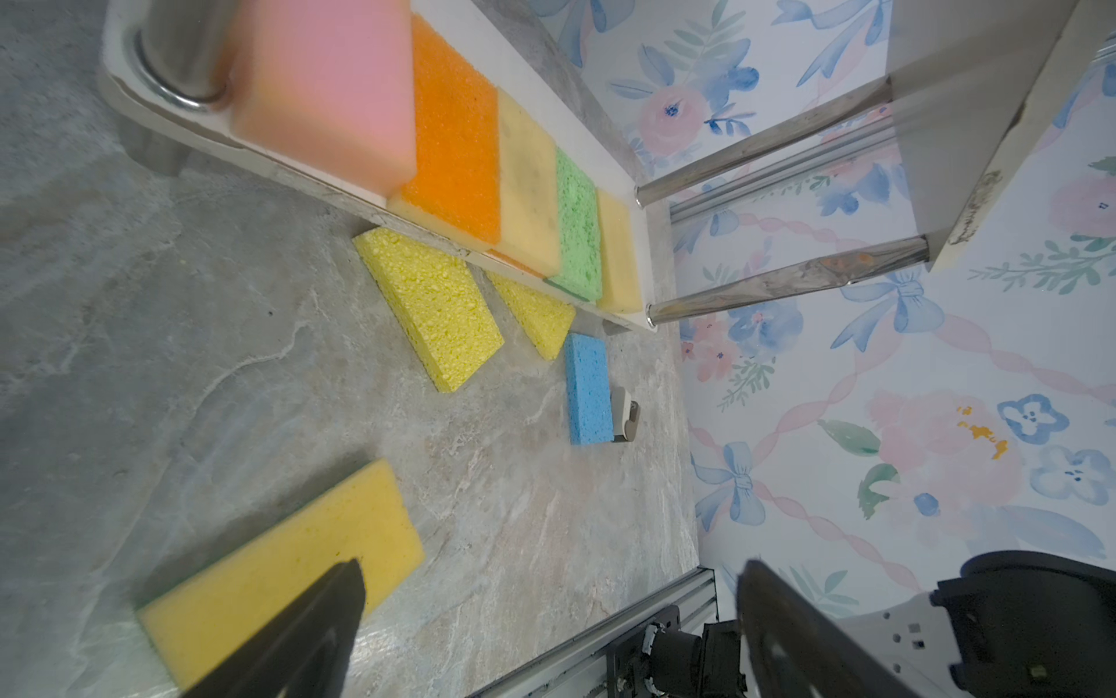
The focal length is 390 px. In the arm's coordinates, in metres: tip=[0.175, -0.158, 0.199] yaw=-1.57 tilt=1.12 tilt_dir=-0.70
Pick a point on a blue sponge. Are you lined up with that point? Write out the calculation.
Blue sponge: at (586, 364)
Where the gripper would land if lowered straight down: (272, 529)
Offset right in the image ≈ 0.304 m
Offset up in the image ≈ 0.146 m
Image right, in the arm's axes = (cos(yaw), sin(yaw)) = (cos(-1.57), sin(-1.57)) = (0.001, -1.000)
Image up, in the arm's axes = (-sin(yaw), cos(yaw)) = (1.000, 0.001)
Move = offset right × image right + offset up × image up = 0.304 × (0.001, -1.000) + 0.146 × (1.000, 0.001) = (0.146, -0.304) m
Goal = tip + move = (0.175, -0.158) + (0.146, -0.304) = (0.321, -0.462) m
Length of the move = √(0.146² + (-0.304)²) = 0.337 m
Lined up (within 0.02 m)? 0.337 ≥ 0.02, so no
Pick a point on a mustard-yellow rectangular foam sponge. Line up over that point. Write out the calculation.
Mustard-yellow rectangular foam sponge: at (203, 619)
Where the gripper would land if lowered straight down: (272, 529)
Offset right in the image ≈ -0.021 m
Offset up in the image ≈ -0.032 m
Image right, in the arm's axes = (cos(yaw), sin(yaw)) = (cos(-1.57), sin(-1.57)) = (0.001, -1.000)
Image up, in the arm's axes = (-sin(yaw), cos(yaw)) = (1.000, 0.001)
Move = offset right × image right + offset up × image up = -0.021 × (0.001, -1.000) + (-0.032) × (1.000, 0.001) = (-0.032, 0.021) m
Goal = tip + move = (0.175, -0.158) + (-0.032, 0.021) = (0.143, -0.137) m
Length of the move = √((-0.032)² + 0.021²) = 0.038 m
Lined up already (within 0.02 m)? 0.038 ≥ 0.02, so no
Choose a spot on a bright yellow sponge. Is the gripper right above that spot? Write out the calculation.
Bright yellow sponge: at (622, 299)
Where the gripper would land if lowered straight down: (272, 529)
Offset right in the image ≈ 0.255 m
Offset up in the image ≈ 0.189 m
Image right, in the arm's axes = (cos(yaw), sin(yaw)) = (cos(-1.57), sin(-1.57)) = (0.001, -1.000)
Image up, in the arm's axes = (-sin(yaw), cos(yaw)) = (1.000, 0.001)
Move = offset right × image right + offset up × image up = 0.255 × (0.001, -1.000) + 0.189 × (1.000, 0.001) = (0.189, -0.255) m
Goal = tip + move = (0.175, -0.158) + (0.189, -0.255) = (0.364, -0.413) m
Length of the move = √(0.189² + (-0.255)²) = 0.317 m
Lined up (within 0.02 m)? 0.317 ≥ 0.02, so no
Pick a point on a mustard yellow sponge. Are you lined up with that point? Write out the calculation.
Mustard yellow sponge: at (544, 316)
Where the gripper would land if lowered straight down: (272, 529)
Offset right in the image ≈ 0.215 m
Offset up in the image ≈ 0.176 m
Image right, in the arm's axes = (cos(yaw), sin(yaw)) = (cos(-1.57), sin(-1.57)) = (0.001, -1.000)
Image up, in the arm's axes = (-sin(yaw), cos(yaw)) = (1.000, 0.001)
Move = offset right × image right + offset up × image up = 0.215 × (0.001, -1.000) + 0.176 × (1.000, 0.001) = (0.176, -0.215) m
Goal = tip + move = (0.175, -0.158) + (0.176, -0.215) = (0.351, -0.373) m
Length of the move = √(0.176² + (-0.215)²) = 0.278 m
Lined up (within 0.02 m)? 0.278 ≥ 0.02, so no
